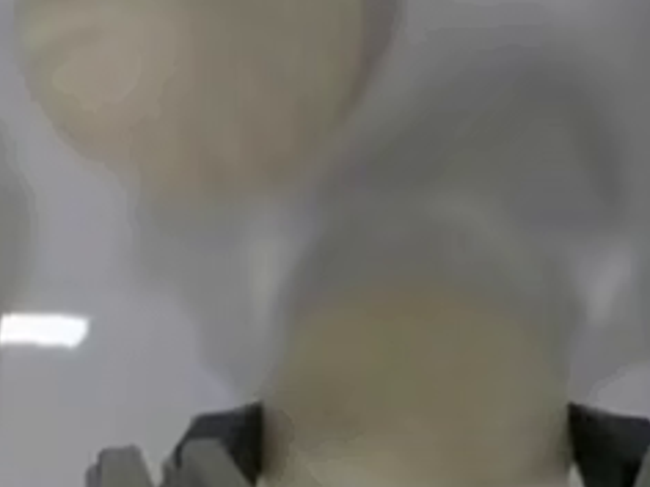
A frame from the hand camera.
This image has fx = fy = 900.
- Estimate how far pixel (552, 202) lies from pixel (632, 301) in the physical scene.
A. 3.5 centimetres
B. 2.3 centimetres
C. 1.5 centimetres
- A.
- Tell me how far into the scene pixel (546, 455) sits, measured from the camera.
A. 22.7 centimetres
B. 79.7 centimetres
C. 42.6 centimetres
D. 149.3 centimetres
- A.
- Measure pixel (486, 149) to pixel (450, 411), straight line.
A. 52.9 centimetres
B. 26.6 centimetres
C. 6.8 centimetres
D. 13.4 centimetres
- C.
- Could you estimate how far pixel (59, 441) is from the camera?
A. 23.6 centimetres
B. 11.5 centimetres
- A.
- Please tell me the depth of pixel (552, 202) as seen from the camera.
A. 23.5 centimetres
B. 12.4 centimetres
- A.
